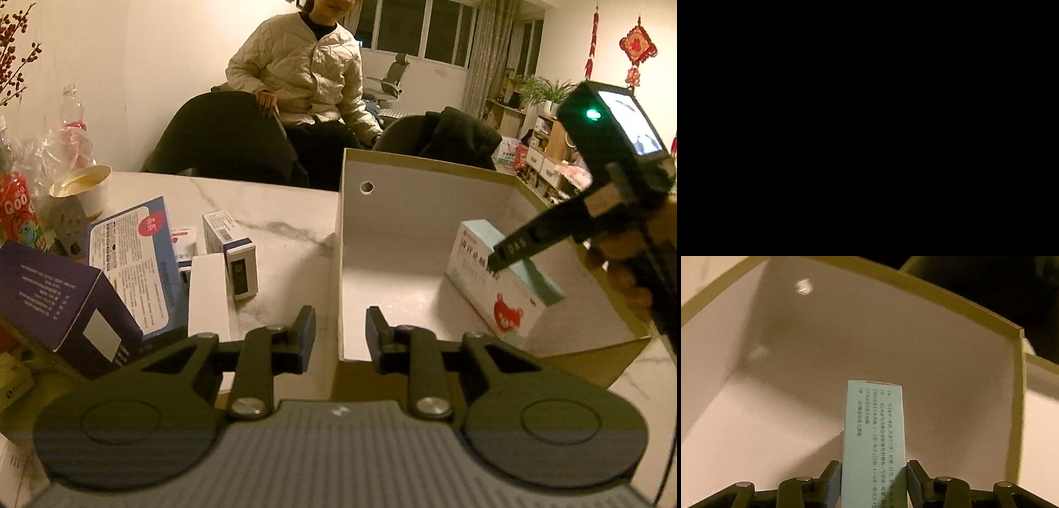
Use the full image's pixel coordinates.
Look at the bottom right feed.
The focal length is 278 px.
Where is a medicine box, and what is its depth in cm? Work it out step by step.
Pixel: (874, 434)
Edges: (841, 461), (905, 461)
Span in pixels = 905 - 841 = 64 px
True span ~ 2.9 cm
Depth = focal length * true span / span in pixels = 278 * 2.9 / 64 = 12.6 cm
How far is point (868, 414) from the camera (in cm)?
14.3
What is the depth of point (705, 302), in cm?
17.2
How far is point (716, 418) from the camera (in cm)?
23.1
